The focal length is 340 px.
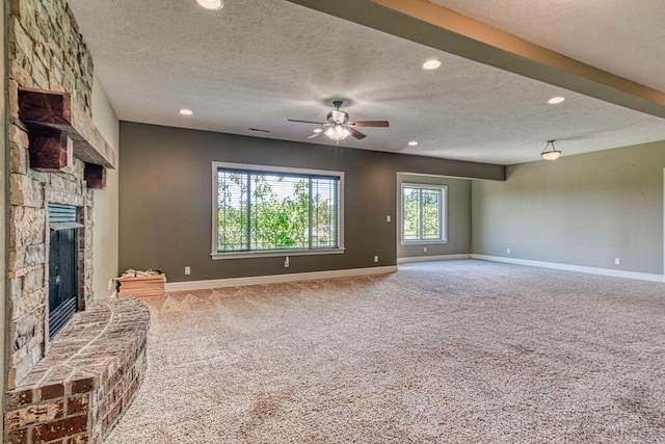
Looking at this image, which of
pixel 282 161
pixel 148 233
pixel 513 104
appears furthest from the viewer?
pixel 282 161

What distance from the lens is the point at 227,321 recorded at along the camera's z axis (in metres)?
3.89

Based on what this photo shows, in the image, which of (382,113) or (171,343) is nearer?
(171,343)

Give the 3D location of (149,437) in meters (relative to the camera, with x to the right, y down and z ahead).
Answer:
(-1.00, 1.17, 1.85)

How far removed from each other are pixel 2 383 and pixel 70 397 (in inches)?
11.1

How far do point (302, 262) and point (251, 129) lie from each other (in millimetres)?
2597

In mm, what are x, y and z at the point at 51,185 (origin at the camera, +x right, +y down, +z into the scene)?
(-1734, -224, 2092)

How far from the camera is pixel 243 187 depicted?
6.02m

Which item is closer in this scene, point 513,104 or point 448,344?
point 448,344

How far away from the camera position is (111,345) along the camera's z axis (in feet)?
7.03

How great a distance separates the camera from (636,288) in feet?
19.1

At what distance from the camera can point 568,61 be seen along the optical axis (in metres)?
2.94

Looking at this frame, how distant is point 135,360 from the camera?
2.27m

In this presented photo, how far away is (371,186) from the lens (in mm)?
7242

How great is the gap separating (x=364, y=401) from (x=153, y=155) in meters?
4.89

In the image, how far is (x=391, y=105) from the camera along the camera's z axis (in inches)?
173

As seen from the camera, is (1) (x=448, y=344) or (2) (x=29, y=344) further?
(1) (x=448, y=344)

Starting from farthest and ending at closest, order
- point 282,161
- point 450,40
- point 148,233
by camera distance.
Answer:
point 282,161 → point 148,233 → point 450,40

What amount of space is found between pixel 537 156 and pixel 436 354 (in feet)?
22.6

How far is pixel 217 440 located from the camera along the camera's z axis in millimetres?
1818

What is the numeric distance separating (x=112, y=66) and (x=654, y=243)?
9.21m

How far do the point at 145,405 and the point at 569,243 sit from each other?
349 inches

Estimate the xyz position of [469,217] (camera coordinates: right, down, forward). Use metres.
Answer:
(4.24, -0.13, 10.53)
